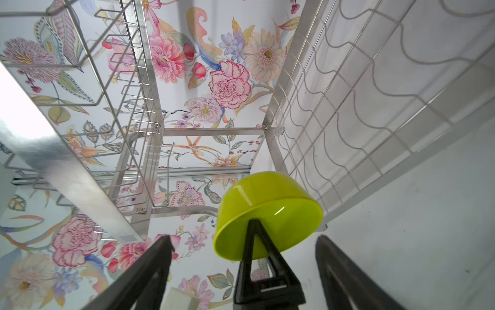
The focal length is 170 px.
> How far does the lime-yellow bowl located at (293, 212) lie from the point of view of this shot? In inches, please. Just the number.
8.4
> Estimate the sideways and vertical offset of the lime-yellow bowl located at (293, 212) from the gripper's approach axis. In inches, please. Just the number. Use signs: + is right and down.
+2.6, +3.0
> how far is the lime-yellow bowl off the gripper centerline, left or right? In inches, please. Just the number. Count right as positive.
+2.6
